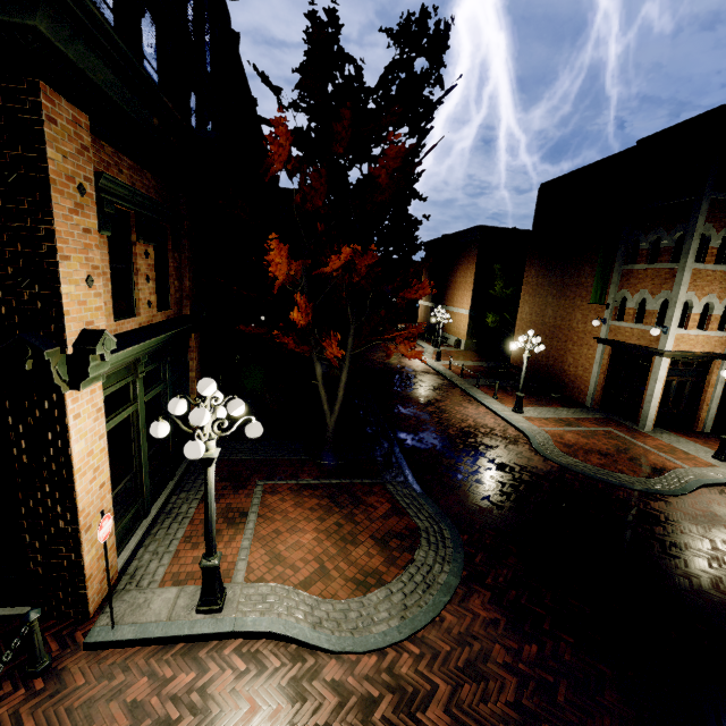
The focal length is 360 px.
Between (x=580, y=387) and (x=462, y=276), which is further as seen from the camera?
(x=462, y=276)

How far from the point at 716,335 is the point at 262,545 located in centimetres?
1834

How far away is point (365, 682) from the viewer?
493 centimetres

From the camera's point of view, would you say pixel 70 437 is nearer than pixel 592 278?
Yes

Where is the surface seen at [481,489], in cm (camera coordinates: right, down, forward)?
(325, 346, 994)

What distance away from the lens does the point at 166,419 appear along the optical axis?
857cm

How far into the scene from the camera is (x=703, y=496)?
10438 mm

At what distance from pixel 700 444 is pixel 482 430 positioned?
843 cm

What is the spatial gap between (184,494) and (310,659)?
4963mm

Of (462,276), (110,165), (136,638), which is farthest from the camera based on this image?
(462,276)

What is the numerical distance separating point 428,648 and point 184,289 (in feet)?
30.1

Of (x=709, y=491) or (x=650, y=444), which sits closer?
(x=709, y=491)

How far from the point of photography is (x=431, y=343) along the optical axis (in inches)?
1313

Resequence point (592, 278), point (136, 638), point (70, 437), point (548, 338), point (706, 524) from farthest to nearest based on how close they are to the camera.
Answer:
point (548, 338) → point (592, 278) → point (706, 524) → point (136, 638) → point (70, 437)

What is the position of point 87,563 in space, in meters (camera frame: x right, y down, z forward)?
(-3.99, 2.90, 5.27)

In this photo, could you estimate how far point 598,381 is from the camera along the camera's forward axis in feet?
57.7

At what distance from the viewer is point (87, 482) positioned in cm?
519

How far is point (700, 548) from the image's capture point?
8.16m

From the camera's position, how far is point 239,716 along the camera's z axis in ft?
14.6

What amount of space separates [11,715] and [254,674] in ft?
9.06

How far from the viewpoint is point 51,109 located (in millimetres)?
4086

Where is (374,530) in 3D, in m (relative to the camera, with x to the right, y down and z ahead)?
(0.26, 3.64, 7.89)

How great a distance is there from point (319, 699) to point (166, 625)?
8.12 feet
